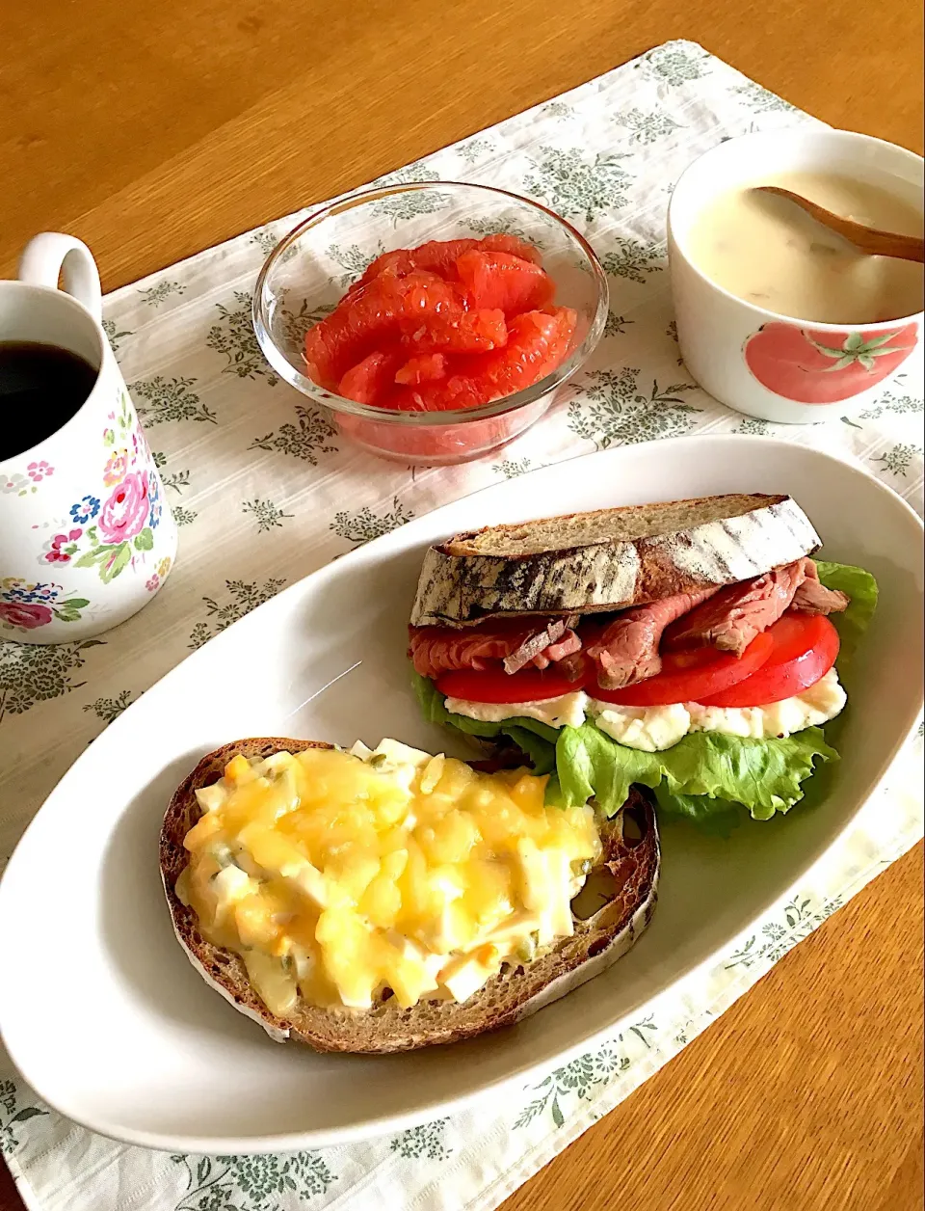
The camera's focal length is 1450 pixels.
**Question:** Grasp planning: width of the glass bowl near (409, 227)? In meters, please. No need to be exact. Tell me briefly.
**Answer:** 0.12 m wide.

**Question:** What is the distance between the open-faced sandwich near (396, 892) and the white cheese layer near (674, 715), measured point to point? In meters, please. No need to be exact. Tell me briefly.
**Answer:** About 0.09 m apart.

**Question:** Can u tell how long the open-faced sandwich near (396, 892) is
In meters, please. No need to be exact. Tell me briefly.
**Answer:** Maybe 0.13 m.

**Question:** Figure out the length of the white cheese layer near (674, 715). In meters, please. No need to be exact. Tell me briefly.
**Answer:** I make the white cheese layer near (674, 715) about 0.11 m.

**Question:** Which of the open-faced sandwich near (396, 892) and the glass bowl near (409, 227) is the camera farther from? Tell me briefly.
**Answer:** The glass bowl, by depth.

